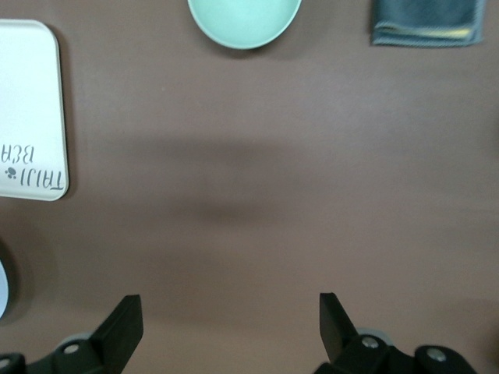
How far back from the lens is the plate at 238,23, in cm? 38.5 centimeters
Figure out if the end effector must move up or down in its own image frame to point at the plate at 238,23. up
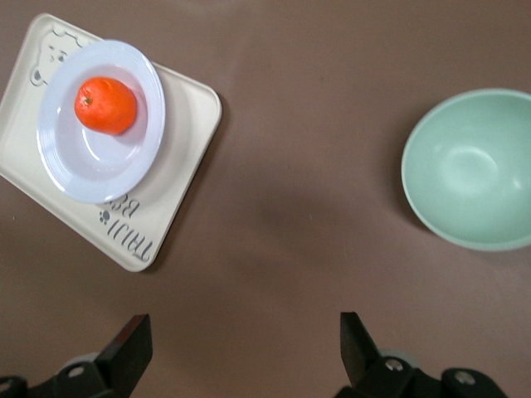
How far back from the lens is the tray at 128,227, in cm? 44.8 centimeters
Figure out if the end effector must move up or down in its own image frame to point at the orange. up
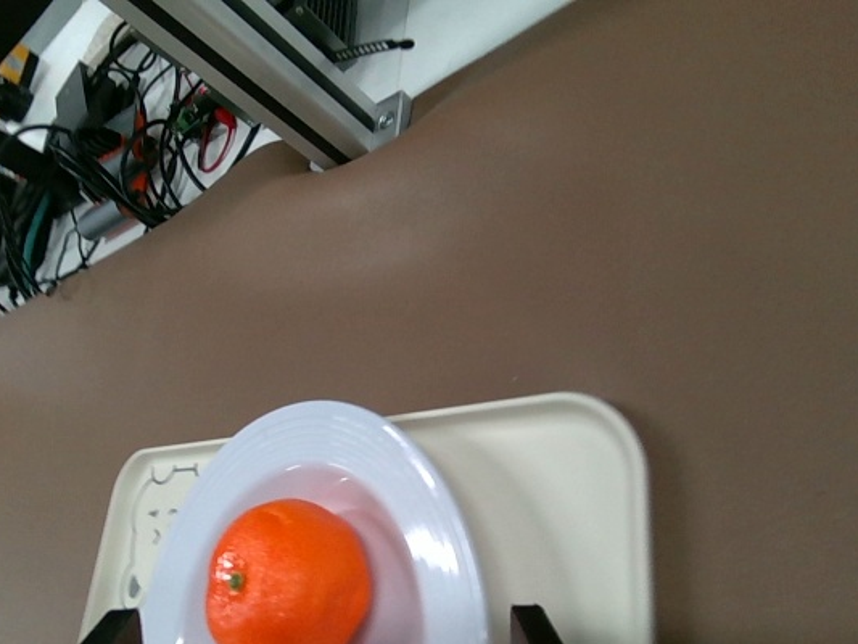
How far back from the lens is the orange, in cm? 25.2 centimeters
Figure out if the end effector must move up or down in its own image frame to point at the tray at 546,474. up
